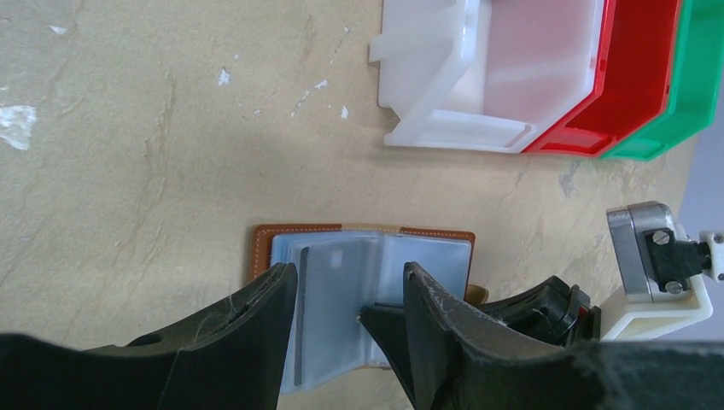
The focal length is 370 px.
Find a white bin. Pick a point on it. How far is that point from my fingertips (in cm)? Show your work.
Where the fingertips would meet: pixel (348, 270), depth ≈ 14.8 cm
White bin: pixel (486, 60), depth ≈ 28.2 cm
Ahead = object depth − fingertip depth = 28.2 − 14.8 = 13.4 cm
Right of the fingertips ≈ 9.9 cm
Down from the fingertips ≈ -13.9 cm
Distance = √(ahead² + right² + down²) = √(13.4² + 9.9² + (-13.9)²) = 21.7 cm
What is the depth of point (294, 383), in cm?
21.5
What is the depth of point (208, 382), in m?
0.064
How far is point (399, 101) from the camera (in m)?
0.209
